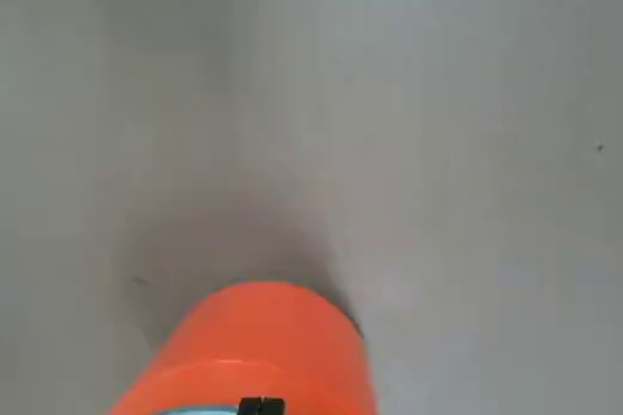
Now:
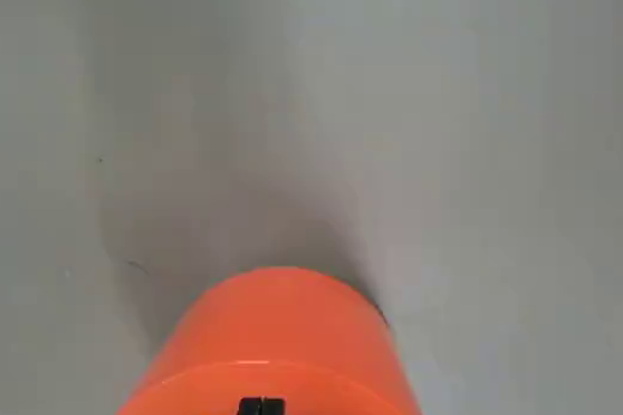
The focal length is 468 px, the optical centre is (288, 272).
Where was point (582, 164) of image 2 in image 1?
[524, 183]
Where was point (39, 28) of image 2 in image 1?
[50, 74]
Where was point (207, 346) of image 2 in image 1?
[186, 341]
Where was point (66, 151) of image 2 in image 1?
[73, 178]
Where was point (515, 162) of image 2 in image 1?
[464, 182]
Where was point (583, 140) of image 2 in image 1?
[523, 162]
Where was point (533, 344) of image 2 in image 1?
[488, 343]
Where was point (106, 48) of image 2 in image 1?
[107, 90]
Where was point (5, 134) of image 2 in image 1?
[21, 164]
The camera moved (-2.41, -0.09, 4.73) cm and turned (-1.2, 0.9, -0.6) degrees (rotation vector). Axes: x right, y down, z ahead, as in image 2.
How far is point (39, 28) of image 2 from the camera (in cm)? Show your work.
In image 1: (50, 74)
Lens distortion: small
With the camera's turn undone = (50, 74) rotated by (1.2, -0.9, 0.6) degrees = (41, 58)
Parallax in y = 58 - 28 = 30 px
Pixels from centre = 58 - 272 = -214 px
Depth = (focal length × move down - pixels from centre × move ahead) / parallax = (468 × (-0.09) - (-214) × 4.73) / 30 = (-42.12 - (-1012.22)) / 30 = 970.1 / 30 = 32.3 cm
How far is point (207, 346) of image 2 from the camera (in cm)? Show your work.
In image 1: (186, 341)
Lens distortion: small
With the camera's turn undone = (186, 341) rotated by (1.2, -0.9, 0.6) degrees = (178, 330)
Parallax in x = 178 - 207 = -29 px
Pixels from centre = 178 - 288 = -110 px
Depth = (focal length × move right - pixels from centre × move ahead) / parallax = (468 × (-2.41) - (-110) × 4.73) / (-29) = (-1127.88 - (-520.3)) / (-29) = -607.58 / (-29) = 21.0 cm
